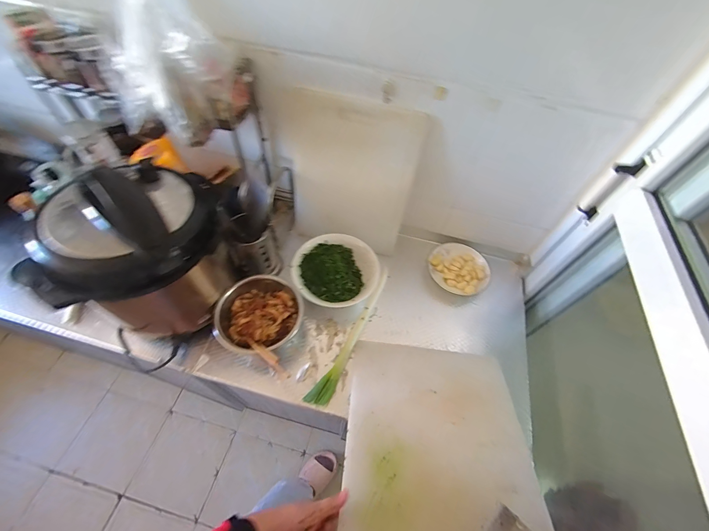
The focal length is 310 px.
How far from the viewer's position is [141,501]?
3.895 feet

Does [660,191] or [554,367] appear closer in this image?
[660,191]

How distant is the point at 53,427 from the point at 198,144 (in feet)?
5.114

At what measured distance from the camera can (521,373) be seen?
0.771 m

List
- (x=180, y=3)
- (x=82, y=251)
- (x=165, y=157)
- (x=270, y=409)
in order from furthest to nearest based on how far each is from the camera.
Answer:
1. (x=270, y=409)
2. (x=165, y=157)
3. (x=180, y=3)
4. (x=82, y=251)

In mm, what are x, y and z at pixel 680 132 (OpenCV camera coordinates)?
(540, -220, 508)

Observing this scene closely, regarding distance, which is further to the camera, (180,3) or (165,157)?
(165,157)

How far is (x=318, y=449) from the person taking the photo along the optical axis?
1290 millimetres

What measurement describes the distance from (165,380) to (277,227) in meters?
1.018

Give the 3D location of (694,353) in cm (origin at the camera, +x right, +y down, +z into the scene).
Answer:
(44.3, 11.5, 39.9)

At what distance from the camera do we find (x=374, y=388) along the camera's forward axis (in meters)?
0.658

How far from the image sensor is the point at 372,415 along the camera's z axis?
61.1cm

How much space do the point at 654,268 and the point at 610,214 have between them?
0.176 metres

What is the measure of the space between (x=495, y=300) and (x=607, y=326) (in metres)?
0.306

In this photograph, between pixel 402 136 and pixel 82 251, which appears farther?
pixel 402 136

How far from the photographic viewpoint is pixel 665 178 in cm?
54.0

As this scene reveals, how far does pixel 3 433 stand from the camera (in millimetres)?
1344

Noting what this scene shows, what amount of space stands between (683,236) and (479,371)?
42.6cm

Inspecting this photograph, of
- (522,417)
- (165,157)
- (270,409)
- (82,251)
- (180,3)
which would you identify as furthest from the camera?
(270,409)

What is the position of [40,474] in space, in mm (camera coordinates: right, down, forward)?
(-1255, 836, 1225)

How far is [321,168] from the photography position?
0.788 meters

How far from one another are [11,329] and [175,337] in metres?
1.489

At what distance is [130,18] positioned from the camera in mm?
534
